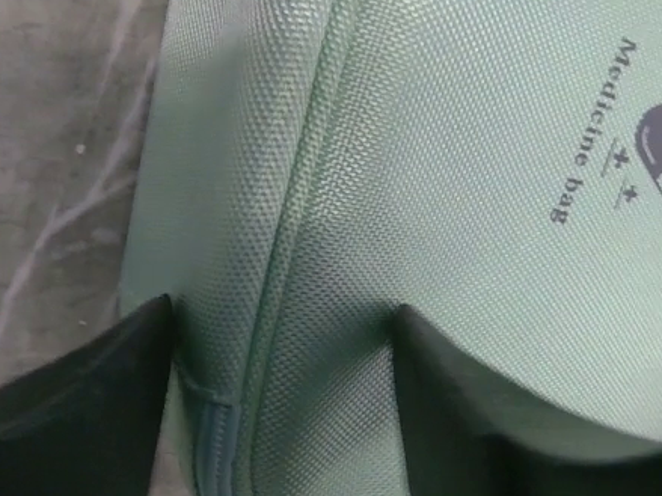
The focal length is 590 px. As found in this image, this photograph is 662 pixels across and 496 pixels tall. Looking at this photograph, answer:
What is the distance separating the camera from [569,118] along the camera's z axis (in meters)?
0.156

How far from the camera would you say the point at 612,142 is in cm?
16.6

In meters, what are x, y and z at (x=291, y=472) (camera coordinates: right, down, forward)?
(-0.009, 0.053, 0.139)

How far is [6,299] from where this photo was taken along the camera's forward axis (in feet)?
0.584

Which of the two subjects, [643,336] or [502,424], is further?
[643,336]

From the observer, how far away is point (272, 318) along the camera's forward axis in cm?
12.7

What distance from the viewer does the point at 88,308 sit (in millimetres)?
192

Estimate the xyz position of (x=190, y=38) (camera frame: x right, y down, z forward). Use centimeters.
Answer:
(-3.6, -5.3, 14.8)

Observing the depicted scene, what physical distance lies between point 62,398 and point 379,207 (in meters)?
0.077

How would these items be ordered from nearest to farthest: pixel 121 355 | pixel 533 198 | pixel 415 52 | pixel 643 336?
pixel 121 355
pixel 415 52
pixel 533 198
pixel 643 336

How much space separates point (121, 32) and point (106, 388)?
119 millimetres

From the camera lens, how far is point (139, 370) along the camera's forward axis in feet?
0.369

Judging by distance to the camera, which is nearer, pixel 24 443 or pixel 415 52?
pixel 24 443

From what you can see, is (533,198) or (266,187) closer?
(266,187)

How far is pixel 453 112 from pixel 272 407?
7.9 centimetres

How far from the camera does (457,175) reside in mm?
143

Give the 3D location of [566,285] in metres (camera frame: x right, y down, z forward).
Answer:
(0.067, 0.011, 0.172)

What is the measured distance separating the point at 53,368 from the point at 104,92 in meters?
0.106

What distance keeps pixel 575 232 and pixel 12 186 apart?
0.163 metres

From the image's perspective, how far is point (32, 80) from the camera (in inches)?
6.43

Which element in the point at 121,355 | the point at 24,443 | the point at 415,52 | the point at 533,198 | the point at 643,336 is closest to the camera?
the point at 24,443

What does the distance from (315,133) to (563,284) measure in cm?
9.2

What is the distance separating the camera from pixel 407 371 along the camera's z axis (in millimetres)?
121
